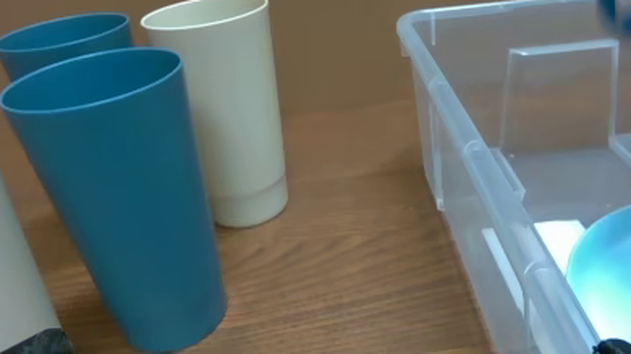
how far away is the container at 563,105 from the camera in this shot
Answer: That's 45.8cm.
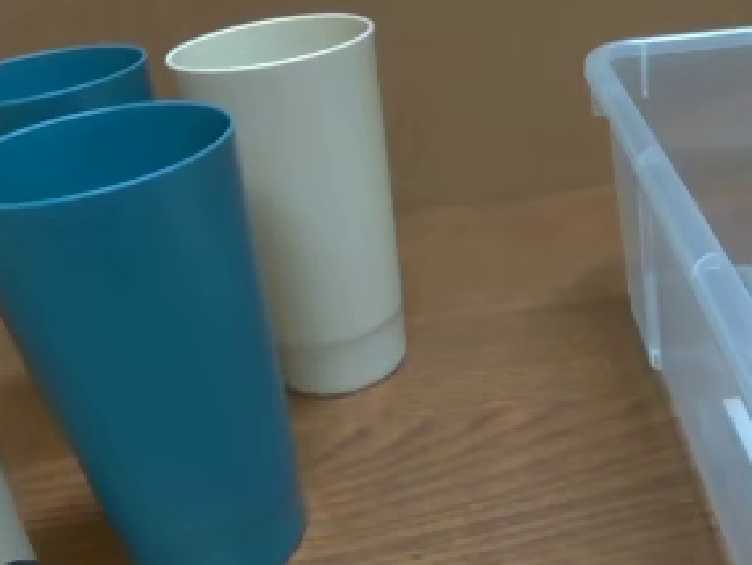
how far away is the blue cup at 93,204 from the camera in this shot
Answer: That's 23.1cm.
